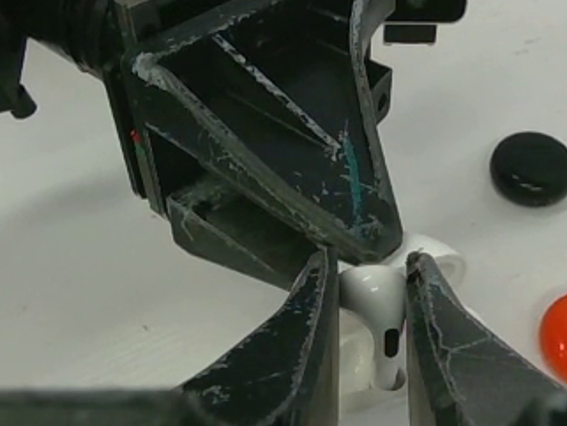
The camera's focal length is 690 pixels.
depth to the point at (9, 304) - 0.365 metres
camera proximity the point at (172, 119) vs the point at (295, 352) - the point at (295, 352)
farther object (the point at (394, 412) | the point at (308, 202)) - the point at (394, 412)
